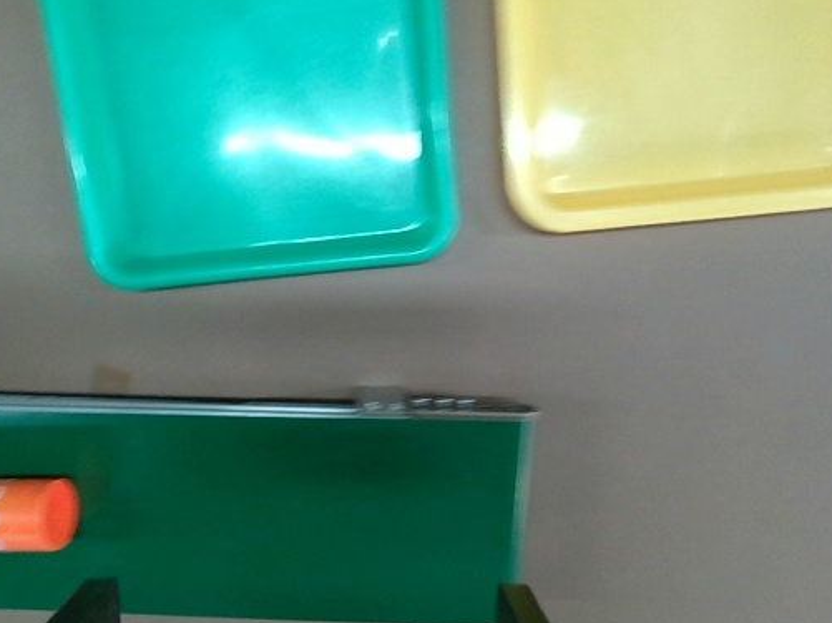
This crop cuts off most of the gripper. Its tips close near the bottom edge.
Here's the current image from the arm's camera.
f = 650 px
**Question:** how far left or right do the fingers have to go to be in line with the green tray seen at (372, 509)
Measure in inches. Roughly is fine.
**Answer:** Seen from the wrist camera, the green tray seen at (372, 509) is offset from the fingertips by 1 in to the right.

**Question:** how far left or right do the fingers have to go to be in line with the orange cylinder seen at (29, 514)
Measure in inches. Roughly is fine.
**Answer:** Seen from the wrist camera, the orange cylinder seen at (29, 514) is offset from the fingertips by 7 in to the left.

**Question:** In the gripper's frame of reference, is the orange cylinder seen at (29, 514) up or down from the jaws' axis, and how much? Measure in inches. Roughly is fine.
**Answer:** In gripper coordinates, the vertical correction needed to align with the orange cylinder seen at (29, 514) is 2 in down.

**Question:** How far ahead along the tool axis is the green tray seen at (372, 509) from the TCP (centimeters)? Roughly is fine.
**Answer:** The along-axis distance from the fingertips to the green tray seen at (372, 509) works out to 26 cm.

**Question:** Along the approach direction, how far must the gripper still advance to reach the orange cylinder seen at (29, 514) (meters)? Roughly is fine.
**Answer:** Moving straight along its axis, the tool tip reaches the level of the orange cylinder seen at (29, 514) after 0.23 m.

